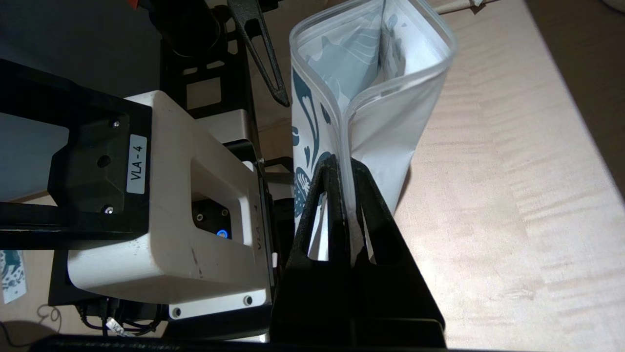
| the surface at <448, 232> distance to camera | 0.279 meters |
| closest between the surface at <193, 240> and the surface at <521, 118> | the surface at <193, 240> |
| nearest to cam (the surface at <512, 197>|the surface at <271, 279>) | the surface at <512, 197> |
